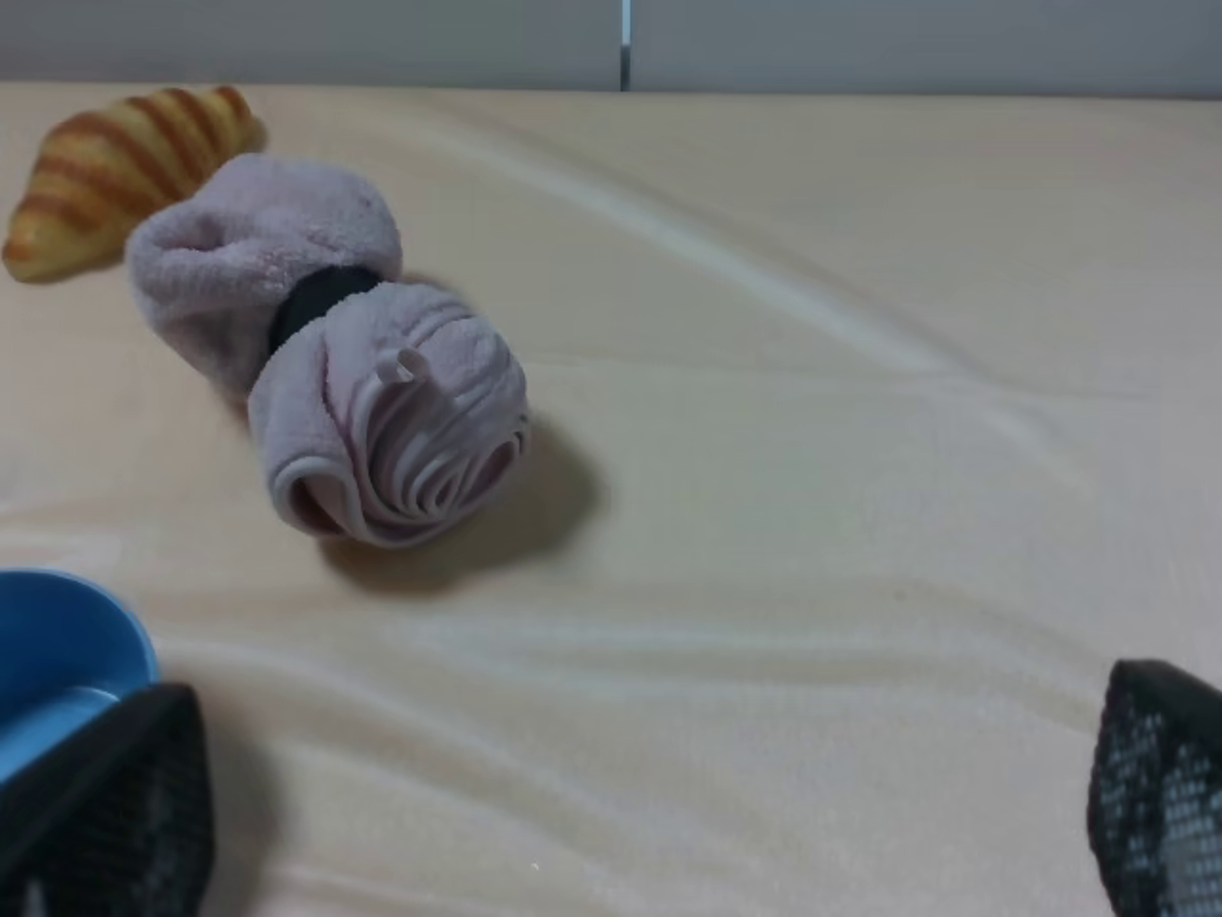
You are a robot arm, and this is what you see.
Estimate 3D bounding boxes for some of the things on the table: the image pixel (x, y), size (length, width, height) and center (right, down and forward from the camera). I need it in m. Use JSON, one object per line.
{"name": "rolled pink towel", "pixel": [384, 411], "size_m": [0.169, 0.101, 0.087], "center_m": [-0.114, -0.042, 0.466]}

